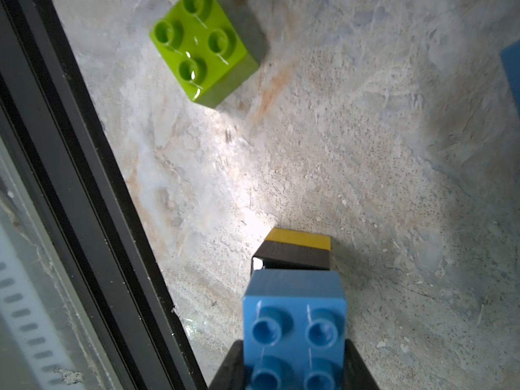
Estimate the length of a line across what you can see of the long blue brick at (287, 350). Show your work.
True span ≈ 3.2 cm
Opposite edges: (244, 350), (344, 350)
Span in pixels = 344 − 244 = 100 px
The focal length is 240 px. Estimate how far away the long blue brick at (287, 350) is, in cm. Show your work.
Depth = focal length × true span / span in pixels = 240 × 3.2 / 100 = 7.7 cm
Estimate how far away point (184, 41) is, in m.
0.10
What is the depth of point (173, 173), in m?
0.13
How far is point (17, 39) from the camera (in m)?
0.13
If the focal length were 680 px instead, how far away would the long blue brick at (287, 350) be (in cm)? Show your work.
Depth = focal length × true span / span in pixels = 680 × 3.2 / 100 = 21.8 cm
